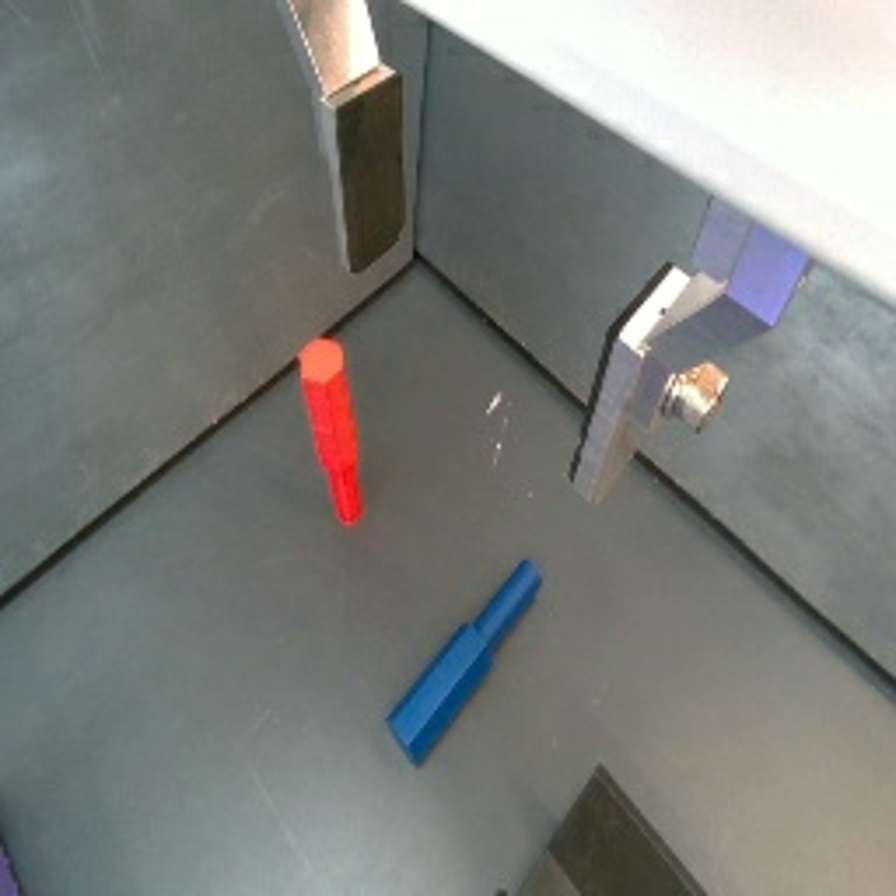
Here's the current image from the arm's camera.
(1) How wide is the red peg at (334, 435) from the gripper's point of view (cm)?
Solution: About 2 cm
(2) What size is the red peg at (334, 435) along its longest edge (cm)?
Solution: About 10 cm
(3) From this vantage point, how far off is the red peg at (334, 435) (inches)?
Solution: About 11 in
